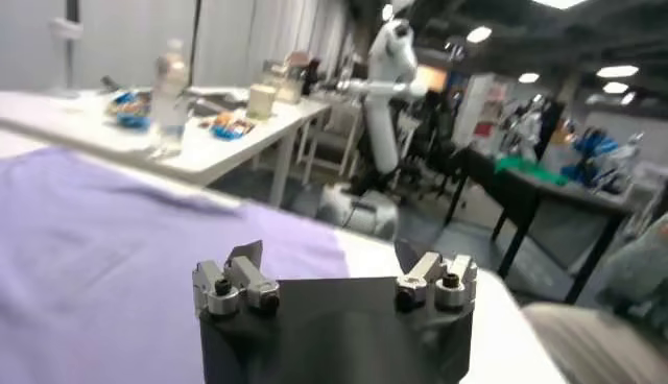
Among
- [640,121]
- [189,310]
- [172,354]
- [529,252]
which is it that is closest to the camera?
[172,354]

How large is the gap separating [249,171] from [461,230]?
59.20 inches

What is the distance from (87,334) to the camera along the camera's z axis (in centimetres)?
26.8

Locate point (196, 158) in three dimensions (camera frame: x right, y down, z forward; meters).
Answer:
(-0.250, -0.067, 0.610)

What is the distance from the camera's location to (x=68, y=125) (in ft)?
1.932

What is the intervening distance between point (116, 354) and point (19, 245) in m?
0.172

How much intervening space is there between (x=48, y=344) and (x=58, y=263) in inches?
3.71

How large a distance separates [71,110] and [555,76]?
525.7 centimetres

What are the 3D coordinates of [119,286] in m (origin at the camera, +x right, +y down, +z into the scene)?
(-0.201, 0.083, 0.315)

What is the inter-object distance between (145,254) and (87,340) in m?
0.108

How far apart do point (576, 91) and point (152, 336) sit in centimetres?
552.4

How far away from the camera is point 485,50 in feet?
14.691

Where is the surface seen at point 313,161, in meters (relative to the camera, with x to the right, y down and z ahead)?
(-0.201, -0.286, 2.869)

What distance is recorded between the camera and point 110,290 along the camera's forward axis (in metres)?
0.309

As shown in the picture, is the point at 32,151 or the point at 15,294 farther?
the point at 32,151

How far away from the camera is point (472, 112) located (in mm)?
3193

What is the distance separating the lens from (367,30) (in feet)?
14.850

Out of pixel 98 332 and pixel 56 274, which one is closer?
pixel 98 332

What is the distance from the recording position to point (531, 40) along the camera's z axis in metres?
4.322

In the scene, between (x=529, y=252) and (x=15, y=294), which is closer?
(x=15, y=294)

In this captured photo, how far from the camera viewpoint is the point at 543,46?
4331mm

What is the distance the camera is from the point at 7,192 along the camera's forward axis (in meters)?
0.394

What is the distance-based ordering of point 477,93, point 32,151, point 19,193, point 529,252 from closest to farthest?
point 19,193
point 32,151
point 529,252
point 477,93
